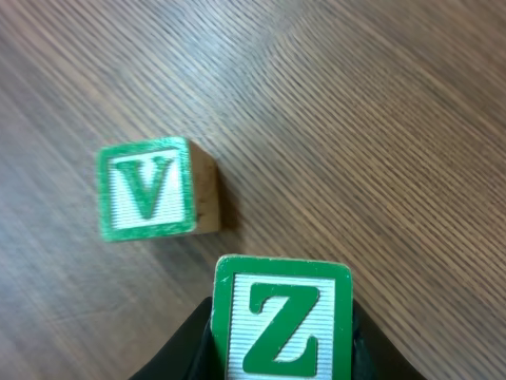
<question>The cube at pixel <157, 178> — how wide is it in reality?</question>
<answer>0.039 m</answer>
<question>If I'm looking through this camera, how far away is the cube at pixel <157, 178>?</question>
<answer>0.105 m</answer>
